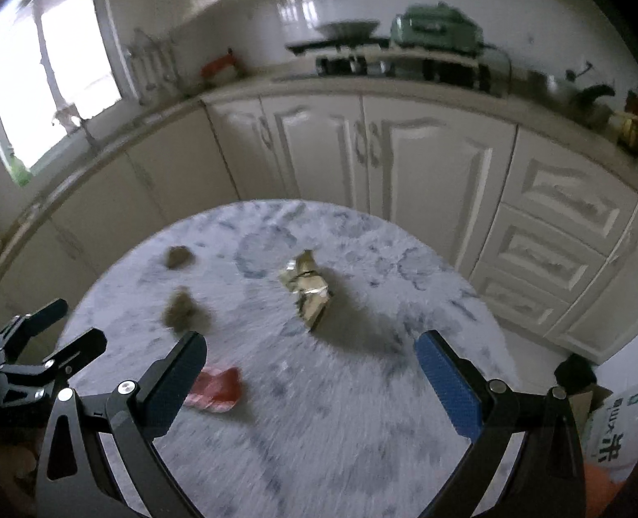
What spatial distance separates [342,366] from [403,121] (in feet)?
1.984

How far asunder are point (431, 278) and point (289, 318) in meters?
0.135

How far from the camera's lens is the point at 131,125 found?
1.065 metres

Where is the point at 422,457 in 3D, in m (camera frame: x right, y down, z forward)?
(0.072, 0.135, 0.124)

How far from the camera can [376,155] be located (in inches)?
27.02

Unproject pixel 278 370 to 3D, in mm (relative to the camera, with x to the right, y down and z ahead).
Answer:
(-31, 88, 186)

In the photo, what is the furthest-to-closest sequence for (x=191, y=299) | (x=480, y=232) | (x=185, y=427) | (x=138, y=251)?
(x=480, y=232)
(x=138, y=251)
(x=191, y=299)
(x=185, y=427)

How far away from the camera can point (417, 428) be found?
0.140 meters

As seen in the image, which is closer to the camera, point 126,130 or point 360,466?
point 360,466

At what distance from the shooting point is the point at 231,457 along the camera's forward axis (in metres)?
0.139

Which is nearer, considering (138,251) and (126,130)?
(138,251)

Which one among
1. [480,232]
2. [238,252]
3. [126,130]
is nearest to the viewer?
[238,252]

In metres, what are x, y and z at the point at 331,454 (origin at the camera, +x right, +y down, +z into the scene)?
(0.010, 0.134, 0.138)

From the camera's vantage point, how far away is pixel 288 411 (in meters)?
0.164

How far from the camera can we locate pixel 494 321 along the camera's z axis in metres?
0.179

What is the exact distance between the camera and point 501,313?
0.759 metres

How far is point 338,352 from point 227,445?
0.383 feet

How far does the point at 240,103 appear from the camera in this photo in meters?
0.829

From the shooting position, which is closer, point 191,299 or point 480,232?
point 191,299

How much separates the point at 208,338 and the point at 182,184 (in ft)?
3.533

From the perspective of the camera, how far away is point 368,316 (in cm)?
20.8

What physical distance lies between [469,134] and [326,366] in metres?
0.586

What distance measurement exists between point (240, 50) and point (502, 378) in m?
1.931
